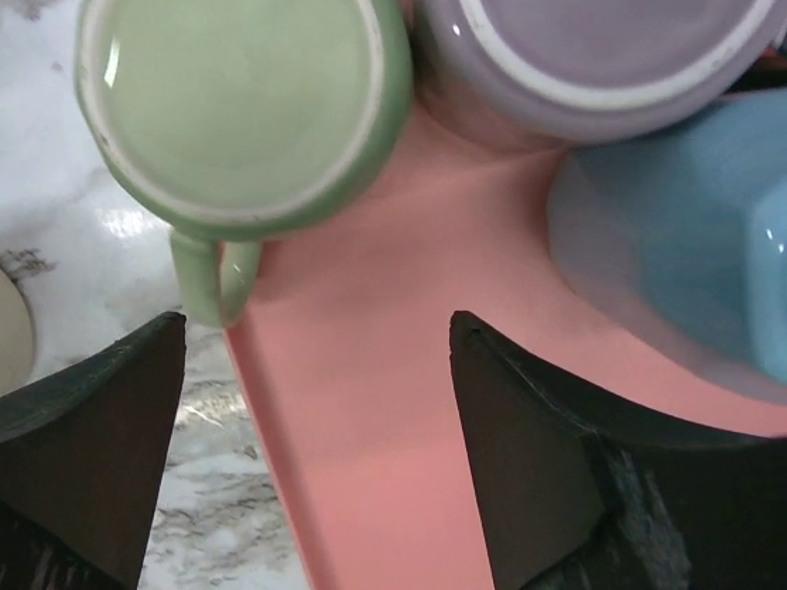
Question: If the gripper drifted off the lavender mug located at (591, 28) and ended up over the handle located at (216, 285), which way did it drift, right or left?
1. left
2. right
Answer: 1

Question: Does a band rising from the image's bottom edge touch the handle before it touches the lavender mug located at (591, 28)?
1. yes
2. no
Answer: 1

Question: When the lavender mug located at (591, 28) is spotted before the handle during a straight side-to-side glance across the photo, toward which side, right or left, is the glance moving?
1. left
2. right
Answer: 1

Question: If you read the photo like a line of English text, does the green mug located at (245, 71) come after or before the middle?
1. before
2. after
Answer: 1

